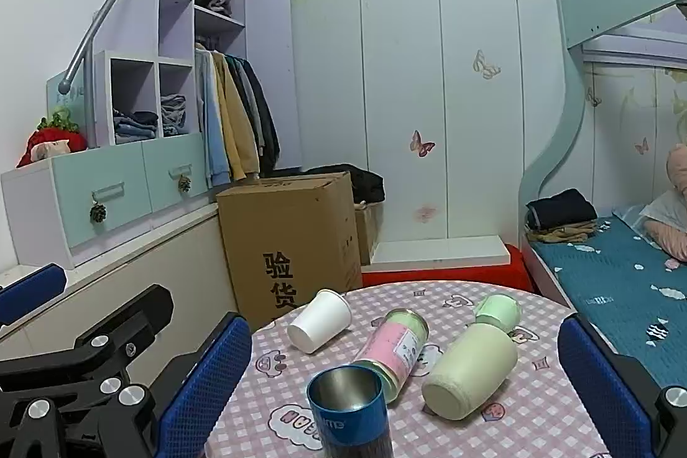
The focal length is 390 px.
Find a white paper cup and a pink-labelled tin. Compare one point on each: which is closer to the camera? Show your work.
White paper cup: pixel (319, 320), depth ≈ 53.3 cm
Pink-labelled tin: pixel (396, 352), depth ≈ 42.5 cm
Depths: 42.5 < 53.3
Closer to the camera: pink-labelled tin
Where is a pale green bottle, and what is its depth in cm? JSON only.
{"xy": [474, 367], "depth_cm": 37.4}
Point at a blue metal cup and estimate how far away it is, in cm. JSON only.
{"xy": [352, 426], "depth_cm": 26.6}
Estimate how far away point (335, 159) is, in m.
1.905
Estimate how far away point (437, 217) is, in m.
1.950
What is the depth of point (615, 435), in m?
0.072
